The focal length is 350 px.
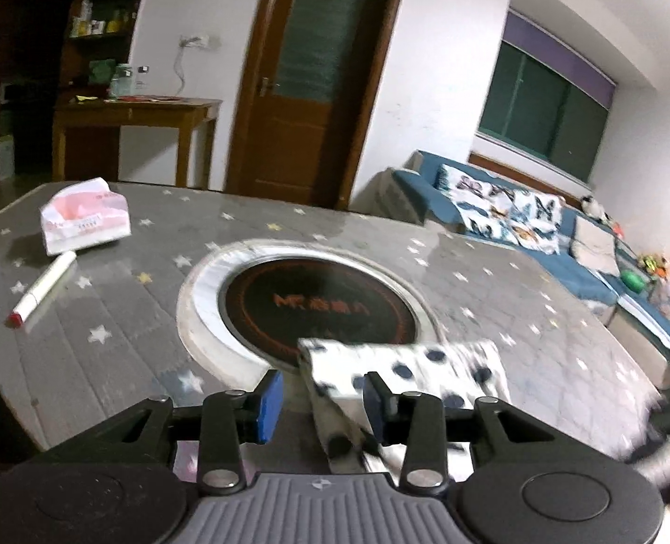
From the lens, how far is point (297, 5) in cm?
189.7

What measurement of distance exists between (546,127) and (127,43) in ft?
12.25

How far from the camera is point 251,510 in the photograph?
0.05 m

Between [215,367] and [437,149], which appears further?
[437,149]

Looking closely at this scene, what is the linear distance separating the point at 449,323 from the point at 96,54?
9.098 feet

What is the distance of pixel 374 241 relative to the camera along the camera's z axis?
61.2 cm

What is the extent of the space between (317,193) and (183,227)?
7.120ft

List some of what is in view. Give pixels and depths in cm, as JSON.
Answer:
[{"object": "round inset burner", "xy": [316, 302], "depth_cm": 40.6}, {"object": "garment", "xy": [396, 373], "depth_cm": 28.7}]

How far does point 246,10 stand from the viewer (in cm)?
167.3

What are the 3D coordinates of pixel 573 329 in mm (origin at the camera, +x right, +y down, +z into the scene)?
(426, 95, 511)

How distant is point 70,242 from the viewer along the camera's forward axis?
32.7cm

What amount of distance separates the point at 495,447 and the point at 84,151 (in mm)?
2736

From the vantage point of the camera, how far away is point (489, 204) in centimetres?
222.0

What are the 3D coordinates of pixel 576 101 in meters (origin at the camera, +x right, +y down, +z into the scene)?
(2.576, -1.865, 2.716)

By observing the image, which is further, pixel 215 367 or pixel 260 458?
pixel 215 367

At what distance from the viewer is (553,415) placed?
0.31m

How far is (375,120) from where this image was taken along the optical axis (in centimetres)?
216.6

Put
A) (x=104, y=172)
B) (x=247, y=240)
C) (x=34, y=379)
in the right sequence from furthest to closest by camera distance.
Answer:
1. (x=104, y=172)
2. (x=247, y=240)
3. (x=34, y=379)
